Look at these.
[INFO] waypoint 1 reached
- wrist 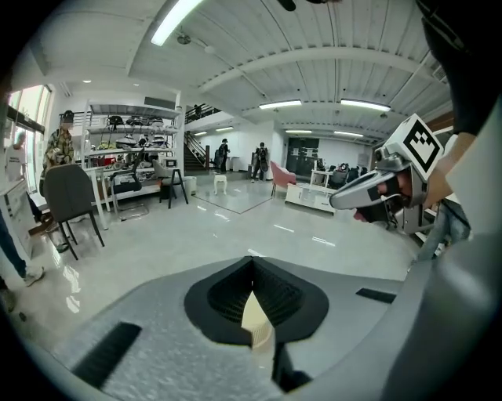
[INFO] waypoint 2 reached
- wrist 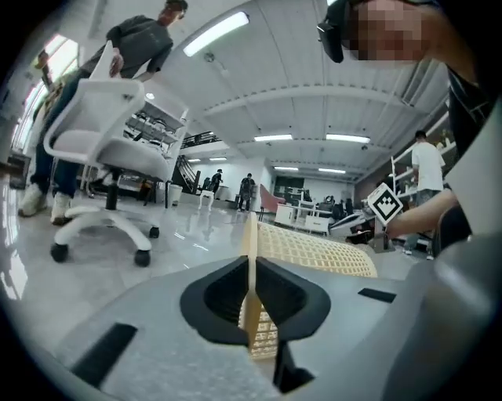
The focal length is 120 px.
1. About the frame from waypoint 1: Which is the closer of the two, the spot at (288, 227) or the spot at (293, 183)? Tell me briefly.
Looks like the spot at (288, 227).
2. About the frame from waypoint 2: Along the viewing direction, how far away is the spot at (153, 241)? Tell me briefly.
I'd estimate 0.51 m.
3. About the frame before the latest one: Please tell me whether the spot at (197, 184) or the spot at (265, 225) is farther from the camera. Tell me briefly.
The spot at (197, 184) lies farther out.
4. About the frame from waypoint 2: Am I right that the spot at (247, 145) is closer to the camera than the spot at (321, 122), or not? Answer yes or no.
No
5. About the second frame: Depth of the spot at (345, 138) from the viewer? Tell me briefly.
I'd estimate 2.51 m.
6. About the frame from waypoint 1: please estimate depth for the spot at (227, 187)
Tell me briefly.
Approximately 3.47 m.
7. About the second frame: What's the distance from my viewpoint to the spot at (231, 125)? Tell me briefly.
It's roughly 3.77 m from the lens.
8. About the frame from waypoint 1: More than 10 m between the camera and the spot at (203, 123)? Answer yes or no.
No
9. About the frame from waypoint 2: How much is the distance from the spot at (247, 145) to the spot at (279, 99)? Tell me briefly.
Straight line: 2.60 m.
